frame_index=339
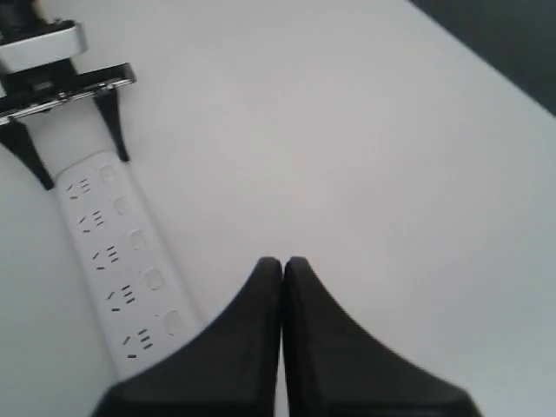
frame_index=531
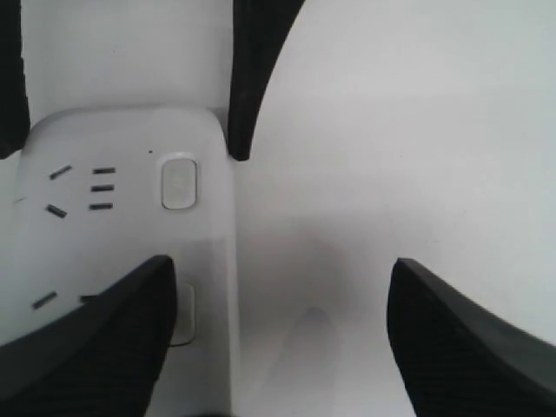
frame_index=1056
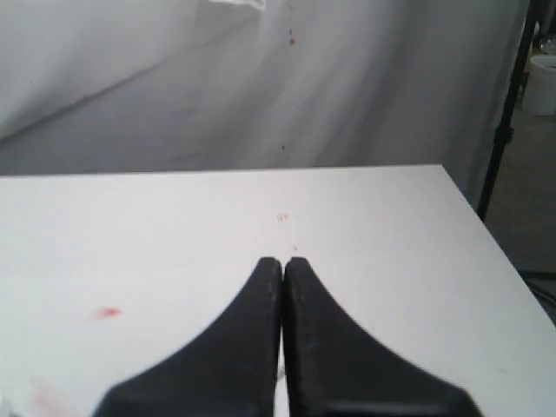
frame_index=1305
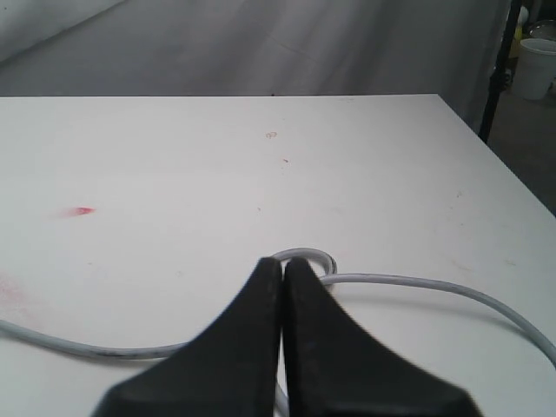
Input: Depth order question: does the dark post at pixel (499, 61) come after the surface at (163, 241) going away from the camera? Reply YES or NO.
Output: YES
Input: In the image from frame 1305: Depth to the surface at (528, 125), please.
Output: The distance from the camera to the surface at (528, 125) is 2268 mm.
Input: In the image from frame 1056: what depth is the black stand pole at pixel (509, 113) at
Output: The distance from the camera to the black stand pole at pixel (509, 113) is 955 mm.
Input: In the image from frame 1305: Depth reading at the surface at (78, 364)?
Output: The surface at (78, 364) sits 291 mm from the camera.
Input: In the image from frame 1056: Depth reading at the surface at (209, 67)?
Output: The range from the camera to the surface at (209, 67) is 909 mm.
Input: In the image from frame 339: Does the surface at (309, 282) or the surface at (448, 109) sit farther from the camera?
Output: Of the surface at (309, 282) and the surface at (448, 109), the more distant from the viewpoint is the surface at (448, 109).
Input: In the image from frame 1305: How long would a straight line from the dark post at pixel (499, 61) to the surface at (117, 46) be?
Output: The segment joining the dark post at pixel (499, 61) and the surface at (117, 46) has a length of 813 mm.
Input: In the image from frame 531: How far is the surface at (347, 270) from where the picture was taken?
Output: The surface at (347, 270) has a depth from the camera of 159 mm.
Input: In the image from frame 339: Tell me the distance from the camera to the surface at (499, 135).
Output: Relative to the camera, the surface at (499, 135) sits at a depth of 421 mm.
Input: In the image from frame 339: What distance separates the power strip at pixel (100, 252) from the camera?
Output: The power strip at pixel (100, 252) appears at a camera distance of 392 mm.
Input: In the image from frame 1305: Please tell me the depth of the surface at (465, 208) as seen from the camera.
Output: The camera depth at the surface at (465, 208) is 445 mm.
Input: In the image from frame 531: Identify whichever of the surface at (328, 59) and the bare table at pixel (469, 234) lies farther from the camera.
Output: In terms of distance to the camera, between the surface at (328, 59) and the bare table at pixel (469, 234) the larger belongs to the surface at (328, 59).
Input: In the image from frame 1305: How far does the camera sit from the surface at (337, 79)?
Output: The distance from the camera to the surface at (337, 79) comes out to 989 mm.
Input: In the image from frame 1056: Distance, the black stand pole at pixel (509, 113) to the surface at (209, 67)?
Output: The distance of the black stand pole at pixel (509, 113) from the surface at (209, 67) is about 664 mm.
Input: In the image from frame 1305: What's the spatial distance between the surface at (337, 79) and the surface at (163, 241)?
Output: A string stretched from the surface at (337, 79) to the surface at (163, 241) would measure 710 mm.
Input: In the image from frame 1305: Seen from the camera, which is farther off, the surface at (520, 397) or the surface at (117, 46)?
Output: Of the surface at (520, 397) and the surface at (117, 46), the more remote from the camera is the surface at (117, 46).
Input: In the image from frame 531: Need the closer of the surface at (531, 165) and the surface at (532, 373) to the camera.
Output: In the comparison between the surface at (531, 165) and the surface at (532, 373), the closer to the camera is the surface at (532, 373).
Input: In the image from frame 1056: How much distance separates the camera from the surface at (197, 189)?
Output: The surface at (197, 189) has a depth from the camera of 668 mm.
